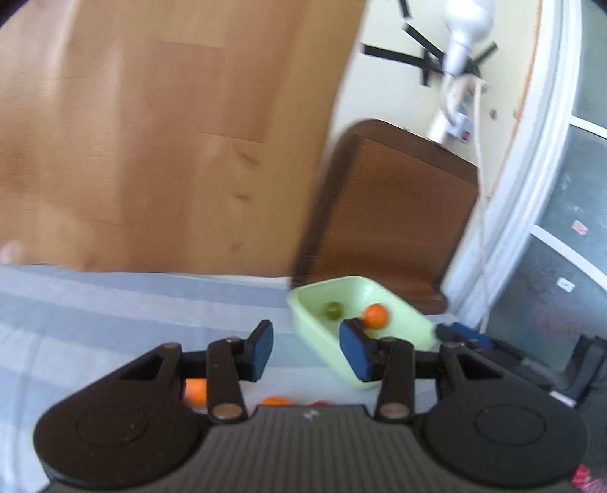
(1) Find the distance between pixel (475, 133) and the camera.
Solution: approx. 34.2 centimeters
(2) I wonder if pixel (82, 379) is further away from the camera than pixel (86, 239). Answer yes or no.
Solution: no
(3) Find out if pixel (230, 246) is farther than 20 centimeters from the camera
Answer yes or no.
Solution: yes
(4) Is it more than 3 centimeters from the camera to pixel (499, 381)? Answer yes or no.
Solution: yes
